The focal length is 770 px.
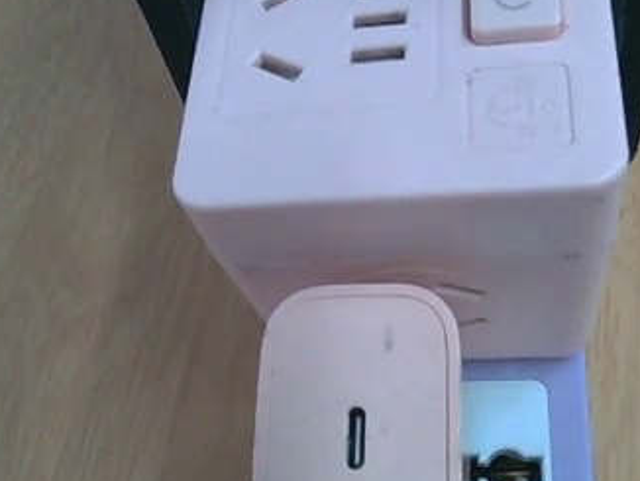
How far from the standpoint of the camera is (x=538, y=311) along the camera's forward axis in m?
0.12

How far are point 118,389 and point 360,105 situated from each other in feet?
0.40

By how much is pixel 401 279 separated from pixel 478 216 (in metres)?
0.02

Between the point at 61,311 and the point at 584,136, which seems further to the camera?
the point at 61,311

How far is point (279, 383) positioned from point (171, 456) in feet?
0.30

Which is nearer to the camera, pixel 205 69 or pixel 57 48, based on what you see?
pixel 205 69

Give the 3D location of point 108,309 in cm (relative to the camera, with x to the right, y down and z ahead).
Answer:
(-5.6, 1.9, 20.8)

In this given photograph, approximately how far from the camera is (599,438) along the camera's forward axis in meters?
0.16

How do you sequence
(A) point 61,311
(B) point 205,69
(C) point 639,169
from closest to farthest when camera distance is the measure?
(B) point 205,69, (C) point 639,169, (A) point 61,311

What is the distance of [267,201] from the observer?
0.326 ft

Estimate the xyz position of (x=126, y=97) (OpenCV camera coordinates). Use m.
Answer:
(-0.058, -0.043, 0.240)

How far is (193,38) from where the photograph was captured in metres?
0.12

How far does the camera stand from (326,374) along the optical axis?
0.10 m

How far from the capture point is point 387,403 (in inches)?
3.89

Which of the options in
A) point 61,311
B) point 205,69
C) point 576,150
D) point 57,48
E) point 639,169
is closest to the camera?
point 576,150

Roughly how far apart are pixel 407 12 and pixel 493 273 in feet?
0.13

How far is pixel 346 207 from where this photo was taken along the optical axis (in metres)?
0.10

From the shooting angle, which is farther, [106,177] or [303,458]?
[106,177]

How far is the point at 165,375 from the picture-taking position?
0.20 meters

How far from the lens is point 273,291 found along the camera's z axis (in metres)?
0.12

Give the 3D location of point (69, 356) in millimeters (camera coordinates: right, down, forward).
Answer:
(-65, 31, 205)

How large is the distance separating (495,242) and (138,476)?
0.398 ft

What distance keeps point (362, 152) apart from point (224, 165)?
18mm
